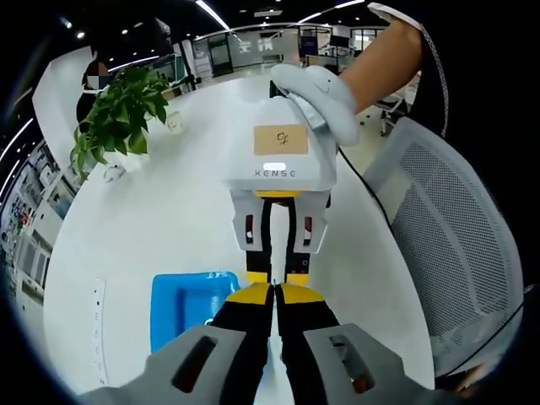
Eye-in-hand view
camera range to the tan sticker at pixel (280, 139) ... 8 cm
